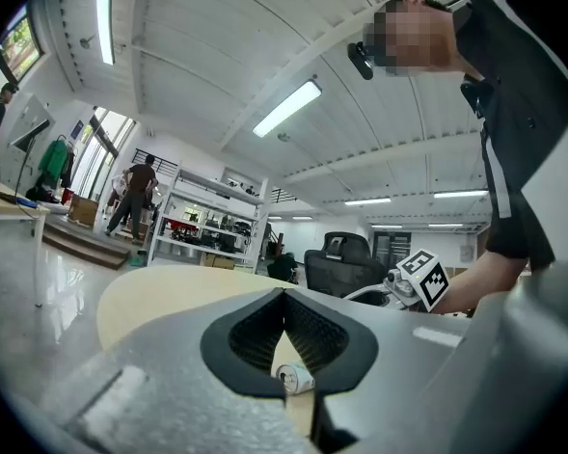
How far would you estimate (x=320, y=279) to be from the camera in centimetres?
89.3

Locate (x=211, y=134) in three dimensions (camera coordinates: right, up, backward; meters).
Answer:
(-1.510, 1.927, -2.500)

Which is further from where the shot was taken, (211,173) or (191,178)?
(211,173)

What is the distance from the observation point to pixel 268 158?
10.333ft

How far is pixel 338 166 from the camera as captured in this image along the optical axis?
2661mm

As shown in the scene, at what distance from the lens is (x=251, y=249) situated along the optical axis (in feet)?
10.02

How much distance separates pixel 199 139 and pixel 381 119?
3307 mm

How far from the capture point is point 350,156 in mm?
2453

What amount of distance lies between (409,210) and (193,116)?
6.25 m

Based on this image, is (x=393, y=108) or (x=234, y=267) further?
(x=234, y=267)

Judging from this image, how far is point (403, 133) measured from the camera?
155.3cm

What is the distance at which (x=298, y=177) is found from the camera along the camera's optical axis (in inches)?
138.27

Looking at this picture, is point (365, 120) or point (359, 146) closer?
point (365, 120)

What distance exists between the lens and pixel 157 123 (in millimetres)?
1876

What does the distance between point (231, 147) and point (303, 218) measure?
147.29 inches

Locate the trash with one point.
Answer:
(294, 378)

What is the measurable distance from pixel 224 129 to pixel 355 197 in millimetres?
3931

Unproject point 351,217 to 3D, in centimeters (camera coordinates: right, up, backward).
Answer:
(243.0, 32.9, -497.3)
